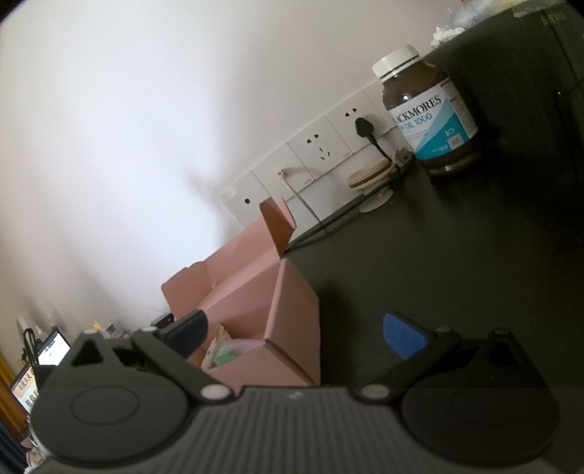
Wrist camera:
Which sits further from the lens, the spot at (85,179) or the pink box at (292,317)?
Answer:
The spot at (85,179)
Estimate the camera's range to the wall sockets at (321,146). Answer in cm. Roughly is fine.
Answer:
46 cm
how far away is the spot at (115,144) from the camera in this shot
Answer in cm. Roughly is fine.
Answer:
49 cm
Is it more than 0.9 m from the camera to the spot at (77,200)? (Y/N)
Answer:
N
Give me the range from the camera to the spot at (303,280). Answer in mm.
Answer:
258 mm
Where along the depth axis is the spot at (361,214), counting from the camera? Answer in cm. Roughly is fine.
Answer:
39 cm
